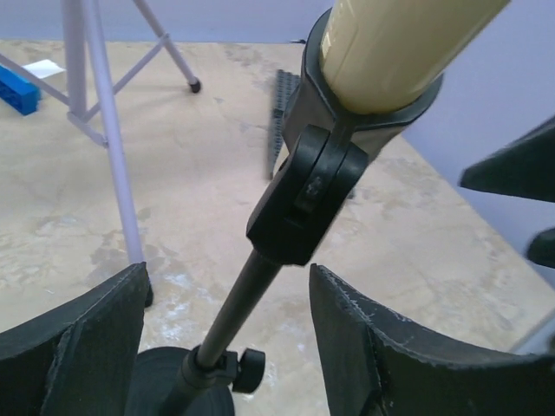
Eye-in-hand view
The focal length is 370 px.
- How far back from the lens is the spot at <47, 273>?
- Around 0.33 meters.
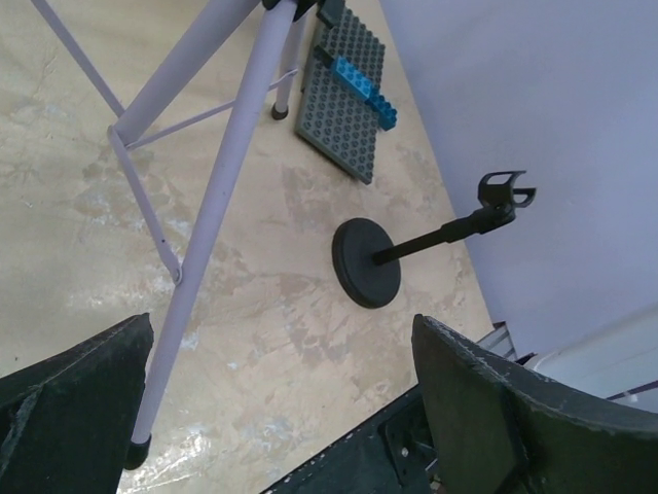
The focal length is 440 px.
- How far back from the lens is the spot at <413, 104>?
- Around 0.80 meters.
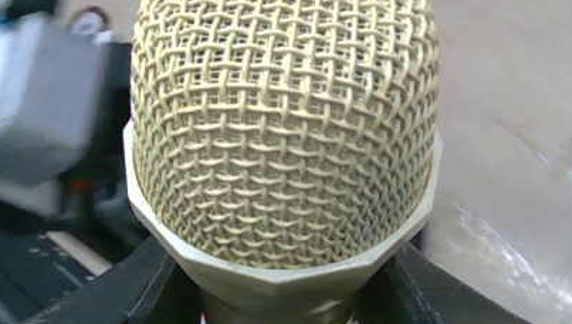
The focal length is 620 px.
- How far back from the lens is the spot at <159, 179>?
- Around 0.08 meters.
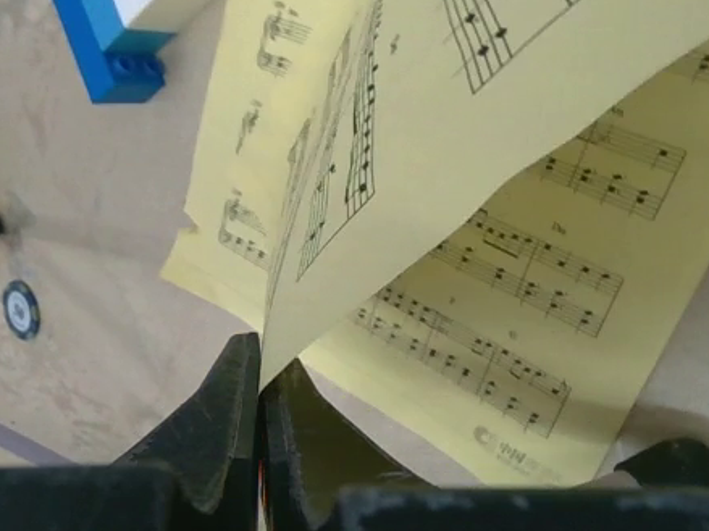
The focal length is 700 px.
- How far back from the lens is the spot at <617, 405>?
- Around 0.24 meters.
